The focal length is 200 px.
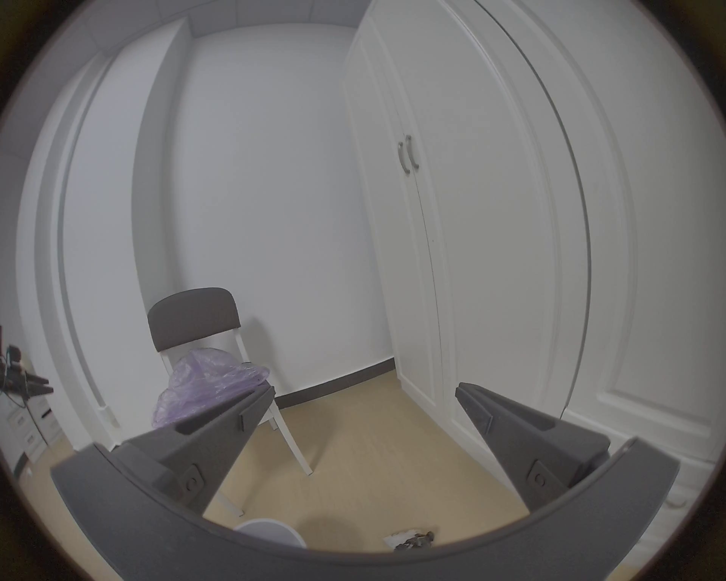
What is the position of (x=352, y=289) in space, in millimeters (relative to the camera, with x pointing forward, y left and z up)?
(1117, 62, 8)

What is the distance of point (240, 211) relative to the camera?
0.865 metres

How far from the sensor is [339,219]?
1.047 meters

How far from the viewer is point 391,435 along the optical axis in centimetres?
75.1

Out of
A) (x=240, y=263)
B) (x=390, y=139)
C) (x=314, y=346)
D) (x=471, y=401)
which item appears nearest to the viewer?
(x=471, y=401)

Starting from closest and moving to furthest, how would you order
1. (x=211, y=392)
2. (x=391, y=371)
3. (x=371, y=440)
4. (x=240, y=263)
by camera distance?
(x=211, y=392), (x=371, y=440), (x=240, y=263), (x=391, y=371)

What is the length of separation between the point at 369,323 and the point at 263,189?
0.965 m

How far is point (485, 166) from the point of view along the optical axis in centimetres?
30.8

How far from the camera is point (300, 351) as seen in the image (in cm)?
105.1

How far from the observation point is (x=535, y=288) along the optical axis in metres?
0.282

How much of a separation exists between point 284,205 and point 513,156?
39.15 inches

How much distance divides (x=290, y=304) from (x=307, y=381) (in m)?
0.479

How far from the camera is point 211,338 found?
87.0 cm

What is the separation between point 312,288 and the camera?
1.041 m

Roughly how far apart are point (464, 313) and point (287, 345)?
0.909m

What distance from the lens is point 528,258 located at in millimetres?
284

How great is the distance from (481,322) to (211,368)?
32.76 inches

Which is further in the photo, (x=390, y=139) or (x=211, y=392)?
(x=390, y=139)

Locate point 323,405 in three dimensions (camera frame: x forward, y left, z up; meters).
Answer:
(1.031, 0.230, -0.665)

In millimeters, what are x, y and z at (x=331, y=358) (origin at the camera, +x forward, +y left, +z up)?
(1116, 187, -399)

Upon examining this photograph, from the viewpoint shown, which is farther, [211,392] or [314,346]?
[314,346]

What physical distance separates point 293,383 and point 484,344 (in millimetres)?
1030

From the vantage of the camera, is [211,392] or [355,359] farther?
[355,359]
